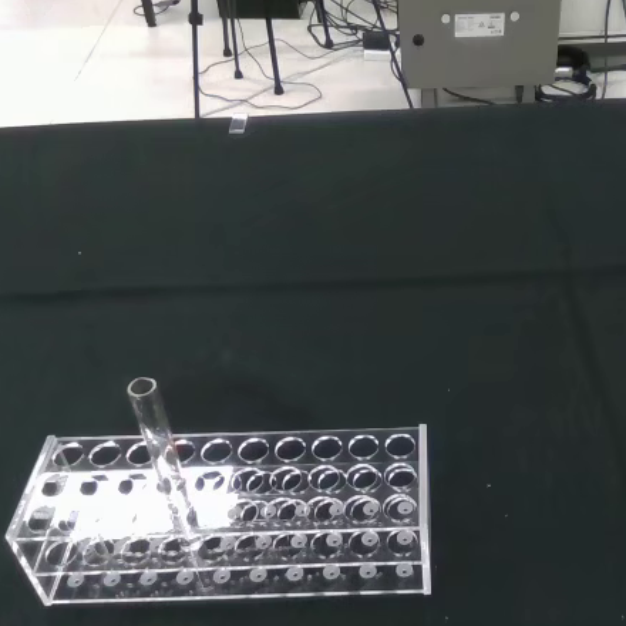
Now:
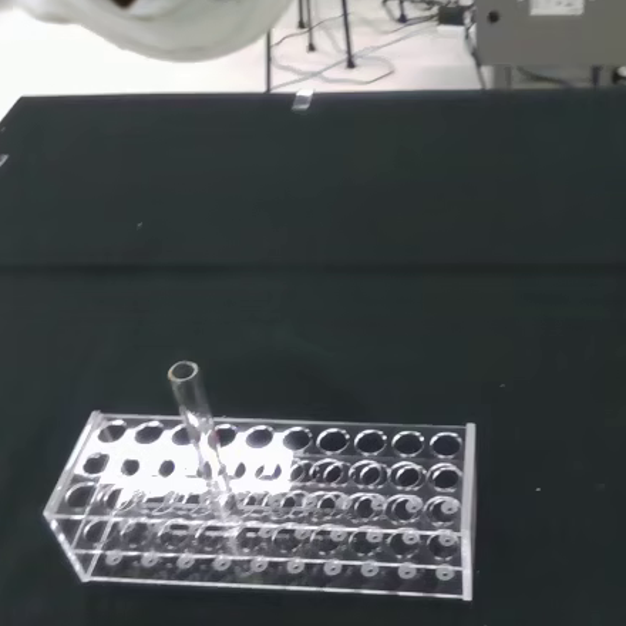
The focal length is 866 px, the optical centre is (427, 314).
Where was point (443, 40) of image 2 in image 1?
[369, 64]
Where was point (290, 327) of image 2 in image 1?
[239, 346]
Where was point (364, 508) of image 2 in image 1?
[324, 512]
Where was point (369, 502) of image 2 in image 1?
[327, 507]
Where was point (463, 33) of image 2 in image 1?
[389, 57]
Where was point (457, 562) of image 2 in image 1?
[416, 557]
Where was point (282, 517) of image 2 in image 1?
[243, 526]
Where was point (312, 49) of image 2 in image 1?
[238, 76]
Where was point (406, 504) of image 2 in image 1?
[363, 507]
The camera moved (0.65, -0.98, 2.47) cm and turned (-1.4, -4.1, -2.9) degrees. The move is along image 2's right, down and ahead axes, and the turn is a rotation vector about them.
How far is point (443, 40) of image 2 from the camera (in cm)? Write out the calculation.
Same point in image 1: (369, 64)
Lens distortion: small
Without the rotation = (369, 64) rotated by (1.4, 4.1, 2.9) degrees = (444, 40)
Shift in x = 444 − 443 = 1 px, too small to triangulate
Depth ≈ 277.7 cm
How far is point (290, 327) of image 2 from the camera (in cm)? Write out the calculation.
Same point in image 1: (239, 346)
Lens distortion: small
Without the rotation = (239, 346) rotated by (1.4, 4.1, 2.9) degrees = (302, 317)
Shift in x = 302 − 290 = 12 px
Pixels from centre = 302 − 427 = -125 px
Depth = (focal length × move right − pixels from centre × move ahead) / shift = (866 × 0.65 − (-125) × 2.47) / 12 = (562.9 − (-308.75)) / 12 = 871.65 / 12 = 72.6 cm
